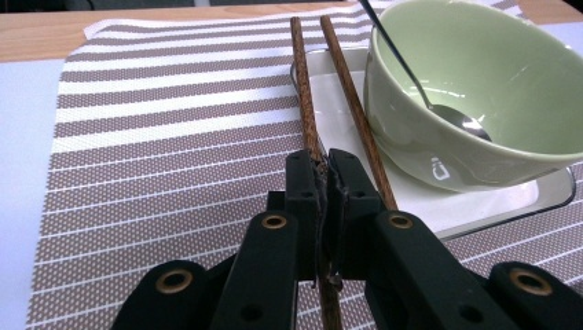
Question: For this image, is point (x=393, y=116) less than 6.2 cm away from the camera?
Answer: No

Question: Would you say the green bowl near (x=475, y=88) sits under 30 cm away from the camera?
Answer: Yes

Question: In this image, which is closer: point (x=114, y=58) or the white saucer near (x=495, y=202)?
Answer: The white saucer near (x=495, y=202)

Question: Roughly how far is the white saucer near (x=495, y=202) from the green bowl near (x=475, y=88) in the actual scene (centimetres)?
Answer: 7.6 cm

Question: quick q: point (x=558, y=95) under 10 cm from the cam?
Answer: No

